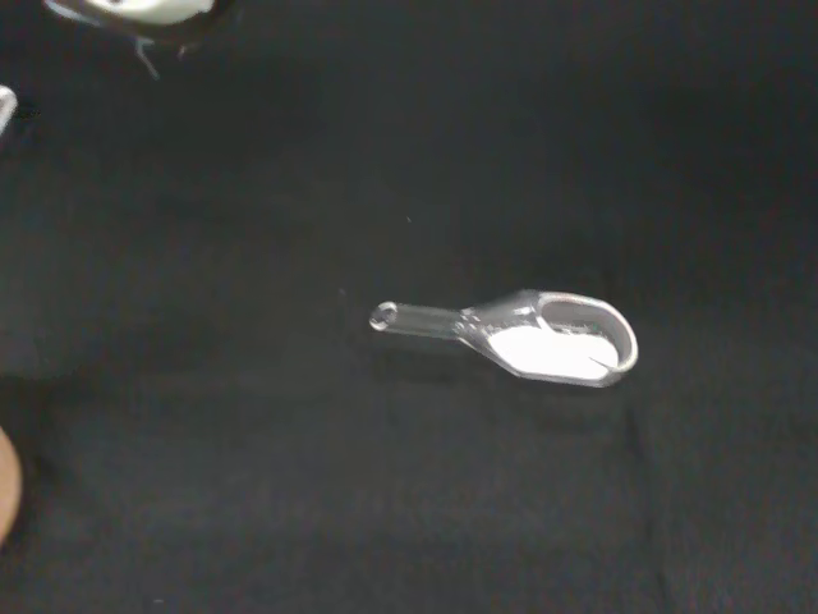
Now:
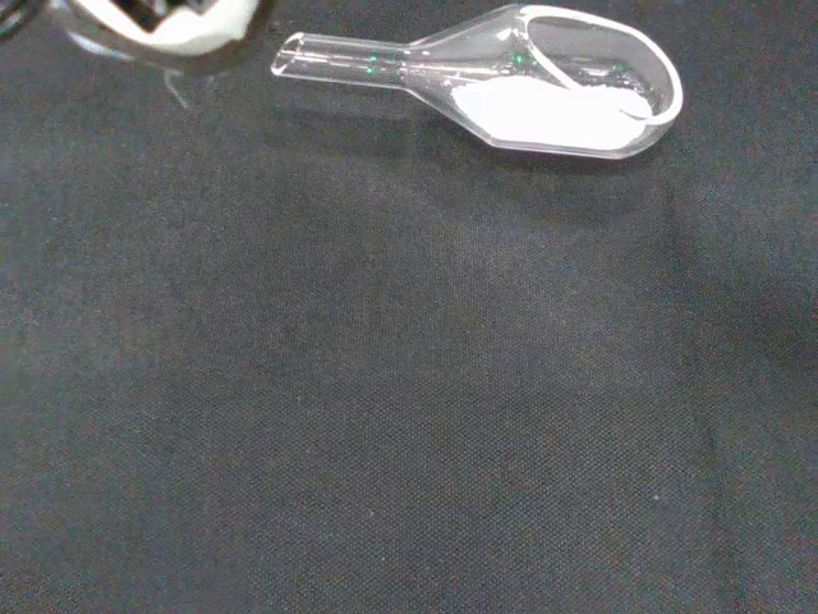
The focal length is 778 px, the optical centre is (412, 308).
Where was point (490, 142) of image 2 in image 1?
[515, 373]
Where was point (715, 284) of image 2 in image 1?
[661, 473]
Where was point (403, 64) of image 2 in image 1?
[459, 324]
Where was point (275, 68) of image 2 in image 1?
[374, 324]
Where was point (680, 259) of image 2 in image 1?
[639, 455]
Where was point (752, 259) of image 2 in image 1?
[685, 456]
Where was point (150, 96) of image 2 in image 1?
[291, 340]
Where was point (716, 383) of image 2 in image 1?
[664, 541]
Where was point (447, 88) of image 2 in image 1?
[485, 337]
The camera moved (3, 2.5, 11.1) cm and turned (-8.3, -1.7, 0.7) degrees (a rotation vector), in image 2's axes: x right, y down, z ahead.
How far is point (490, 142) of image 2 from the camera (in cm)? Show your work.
Same point in image 1: (515, 373)
Lens distortion: small
Without the rotation = (515, 373) rotated by (8.3, 1.7, -0.7) degrees = (539, 259)
Shift in y = 259 - 142 = 117 px
Pixels from centre = 259 - 308 = -49 px
Depth = (focal length * move down - pixels from centre * move ahead) / shift = (778 * 2.5 - (-49) * 11.1) / 117 = (1945 - (-543.9)) / 117 = 2488.9 / 117 = 21.3 cm
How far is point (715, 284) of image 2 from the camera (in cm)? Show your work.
Same point in image 1: (661, 473)
Lens distortion: small
Without the rotation = (661, 473) rotated by (8.3, 1.7, -0.7) degrees = (683, 356)
Shift in y = 356 - 284 = 72 px
Pixels from centre = 356 - 308 = 48 px
Depth = (focal length * move down - pixels from centre * move ahead) / shift = (778 * 2.5 - 48 * 11.1) / 72 = (1945 - 532.8) / 72 = 1412.2 / 72 = 19.6 cm
